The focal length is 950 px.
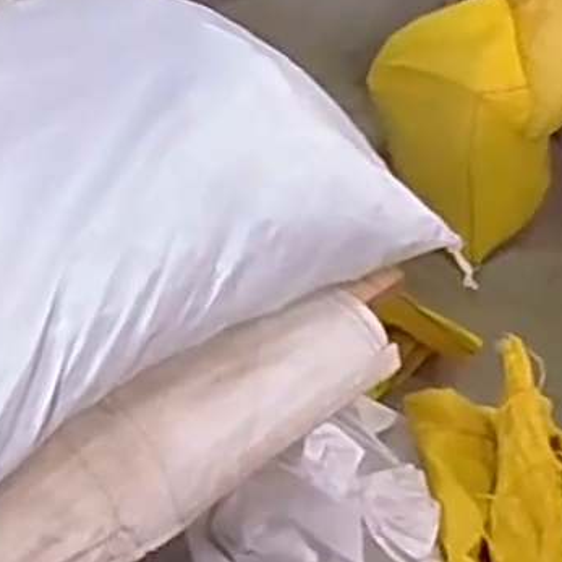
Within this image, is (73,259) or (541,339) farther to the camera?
(541,339)

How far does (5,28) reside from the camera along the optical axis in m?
0.783

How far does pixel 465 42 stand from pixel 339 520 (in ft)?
3.048

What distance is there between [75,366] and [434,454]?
1.208 ft

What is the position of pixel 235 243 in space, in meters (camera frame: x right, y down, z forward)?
(-0.031, -0.025, 0.644)

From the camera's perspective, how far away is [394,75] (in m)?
1.559

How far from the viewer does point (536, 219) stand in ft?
5.329

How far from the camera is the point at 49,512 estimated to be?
0.585 meters

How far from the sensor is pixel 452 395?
85.8 centimetres

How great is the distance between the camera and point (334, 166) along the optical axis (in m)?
0.691

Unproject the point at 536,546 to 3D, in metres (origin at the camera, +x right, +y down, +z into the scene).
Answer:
(0.193, 0.203, 0.790)

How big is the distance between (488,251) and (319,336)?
0.859 m

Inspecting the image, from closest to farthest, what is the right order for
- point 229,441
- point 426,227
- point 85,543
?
point 85,543 → point 229,441 → point 426,227

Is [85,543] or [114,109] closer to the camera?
[85,543]

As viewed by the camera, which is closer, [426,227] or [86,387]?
[86,387]

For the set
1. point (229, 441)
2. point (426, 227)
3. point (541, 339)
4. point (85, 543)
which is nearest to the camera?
point (85, 543)

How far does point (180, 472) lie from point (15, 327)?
14.3cm

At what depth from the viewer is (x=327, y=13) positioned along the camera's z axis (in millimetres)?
2039

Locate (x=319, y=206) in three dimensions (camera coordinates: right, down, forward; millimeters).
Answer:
(26, -52, 675)

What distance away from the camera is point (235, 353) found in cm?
68.6

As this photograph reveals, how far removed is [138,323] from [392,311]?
74.7cm

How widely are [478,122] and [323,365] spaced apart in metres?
0.858

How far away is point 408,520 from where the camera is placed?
0.787 m
